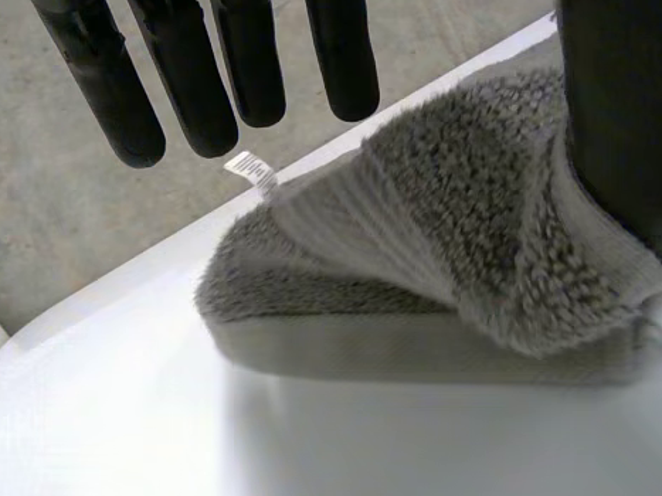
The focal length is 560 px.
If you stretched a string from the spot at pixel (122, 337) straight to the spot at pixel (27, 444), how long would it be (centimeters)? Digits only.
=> 8.9
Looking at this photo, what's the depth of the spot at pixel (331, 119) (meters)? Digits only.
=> 0.584
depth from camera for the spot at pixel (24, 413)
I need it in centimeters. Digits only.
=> 34.2
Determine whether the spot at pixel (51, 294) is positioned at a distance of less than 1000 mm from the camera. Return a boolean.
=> True
